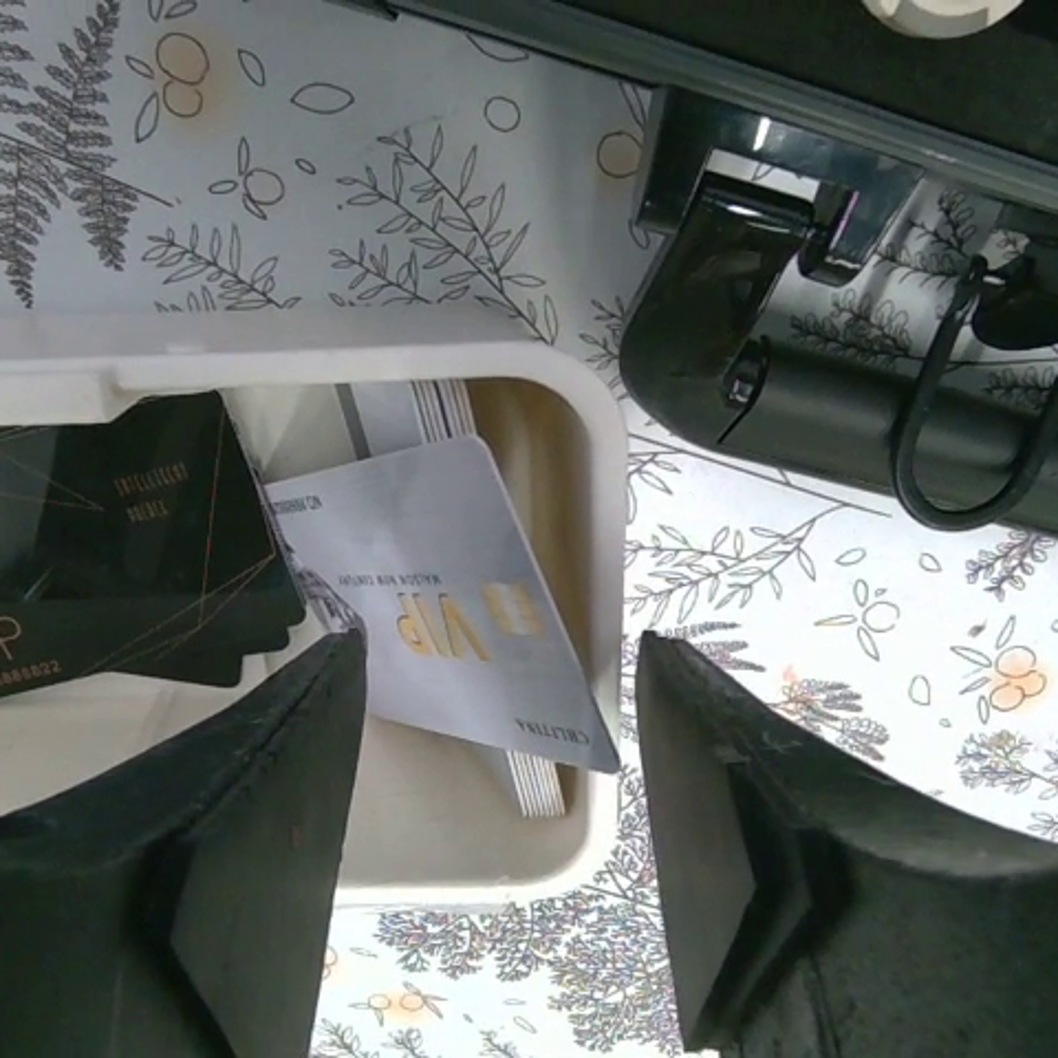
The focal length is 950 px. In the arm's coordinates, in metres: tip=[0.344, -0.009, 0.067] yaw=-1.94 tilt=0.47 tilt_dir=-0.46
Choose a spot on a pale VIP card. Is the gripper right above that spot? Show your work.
Pale VIP card: at (395, 523)
Where the gripper would land: (506, 658)
Error right in the picture ≈ -0.018 m
Error up in the picture ≈ 0.018 m
Picture right, in the arm's axes = (cos(yaw), sin(yaw)) = (cos(-1.94), sin(-1.94)) = (-0.361, -0.933)
Picture up, in the arm's axes = (-sin(yaw), cos(yaw)) = (0.933, -0.361)
Move = error right · picture right + error up · picture up = -0.018 · (-0.361, -0.933) + 0.018 · (0.933, -0.361) = (0.023, 0.010) m
Target = tip + move = (0.344, -0.009) + (0.023, 0.010) = (0.367, 0.001) m
Distance to move = √(0.023² + 0.010²) = 0.025 m
Lined up (within 0.02 m)? 0.025 ≥ 0.02, so no
